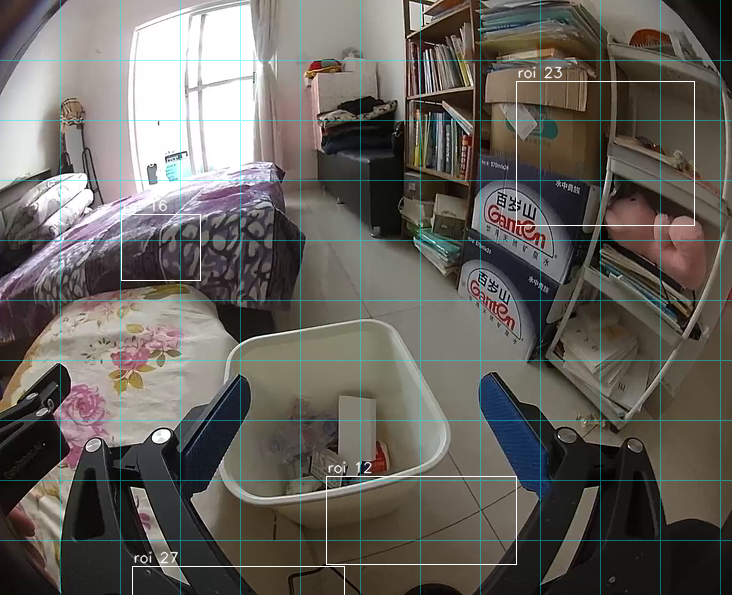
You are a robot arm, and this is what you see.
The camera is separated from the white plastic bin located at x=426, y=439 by 28.3 cm.
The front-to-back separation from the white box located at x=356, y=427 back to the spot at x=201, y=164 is 165.7 cm.
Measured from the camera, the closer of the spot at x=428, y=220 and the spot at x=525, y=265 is the spot at x=525, y=265.
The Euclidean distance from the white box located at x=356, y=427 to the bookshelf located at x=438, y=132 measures 102.0 cm.
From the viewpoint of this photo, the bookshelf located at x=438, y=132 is 91.6 cm away.
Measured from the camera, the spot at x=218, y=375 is 30.0 cm away.
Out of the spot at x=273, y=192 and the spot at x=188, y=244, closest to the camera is the spot at x=188, y=244.
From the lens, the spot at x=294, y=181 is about 234.3 cm away.
